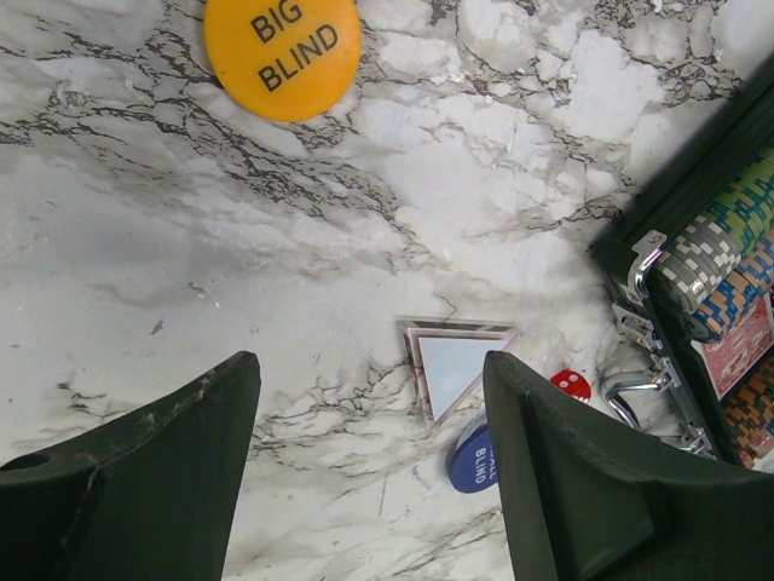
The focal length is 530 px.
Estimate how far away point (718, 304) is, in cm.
27.4
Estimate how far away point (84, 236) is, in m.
0.160
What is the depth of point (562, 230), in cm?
25.6
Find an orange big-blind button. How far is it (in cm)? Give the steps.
Position in the image: (282, 42)
Opposite edges: (211, 61), (358, 61)
Apparent size = 358 − 211 = 147 px
Physical size ≈ 4.6 cm
Depth = focal length × physical size / apparent size = 530 × 4.6 / 147 = 16.6 cm
